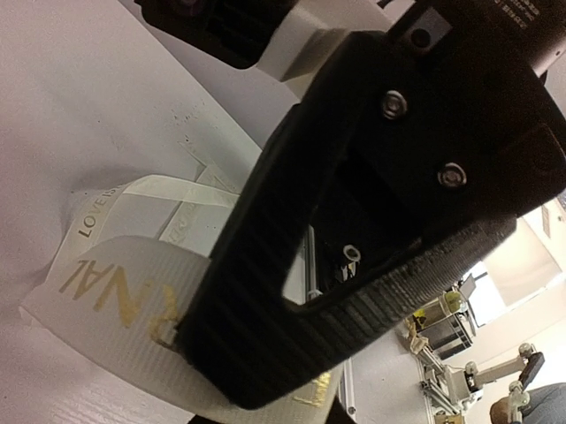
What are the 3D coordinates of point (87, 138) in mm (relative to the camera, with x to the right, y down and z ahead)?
(-182, -66, 248)

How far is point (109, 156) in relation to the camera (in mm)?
263

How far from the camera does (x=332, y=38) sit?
89 mm

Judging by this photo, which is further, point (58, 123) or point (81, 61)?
point (81, 61)

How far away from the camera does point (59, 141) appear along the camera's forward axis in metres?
0.218

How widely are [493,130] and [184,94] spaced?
0.465 metres

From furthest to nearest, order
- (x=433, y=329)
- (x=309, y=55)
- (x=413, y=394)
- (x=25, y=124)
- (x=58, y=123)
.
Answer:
(x=433, y=329), (x=413, y=394), (x=58, y=123), (x=25, y=124), (x=309, y=55)

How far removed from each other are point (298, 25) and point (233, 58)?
0.028 meters

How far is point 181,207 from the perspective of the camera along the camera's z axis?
0.318 meters

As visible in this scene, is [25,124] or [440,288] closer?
[440,288]

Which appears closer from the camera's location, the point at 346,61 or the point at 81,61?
the point at 346,61

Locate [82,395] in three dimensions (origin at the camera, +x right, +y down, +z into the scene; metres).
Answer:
(-0.122, 0.120, 0.138)

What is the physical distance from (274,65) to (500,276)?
502.6cm

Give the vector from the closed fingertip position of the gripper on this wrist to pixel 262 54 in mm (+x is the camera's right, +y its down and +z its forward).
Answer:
(-5, -105, 3)

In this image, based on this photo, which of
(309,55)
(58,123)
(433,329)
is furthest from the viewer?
(433,329)

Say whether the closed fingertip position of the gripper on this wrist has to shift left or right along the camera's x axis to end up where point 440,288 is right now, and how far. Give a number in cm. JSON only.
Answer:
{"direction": "right", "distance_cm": 3.5}

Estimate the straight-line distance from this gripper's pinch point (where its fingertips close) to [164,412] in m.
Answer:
0.154

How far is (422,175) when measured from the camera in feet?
0.219

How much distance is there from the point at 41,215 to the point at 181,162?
20.0 centimetres

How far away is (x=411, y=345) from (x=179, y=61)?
84.4 cm

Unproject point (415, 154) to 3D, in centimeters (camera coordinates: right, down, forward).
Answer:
(3.3, -1.2, 6.6)

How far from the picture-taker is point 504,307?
340.9 cm

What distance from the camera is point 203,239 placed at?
32.0 centimetres

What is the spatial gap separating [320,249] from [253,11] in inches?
18.59

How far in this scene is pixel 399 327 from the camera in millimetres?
694

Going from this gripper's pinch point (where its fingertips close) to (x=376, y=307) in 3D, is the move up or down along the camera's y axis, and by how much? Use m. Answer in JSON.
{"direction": "up", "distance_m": 0.033}

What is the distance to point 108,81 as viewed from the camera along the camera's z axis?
0.308 m
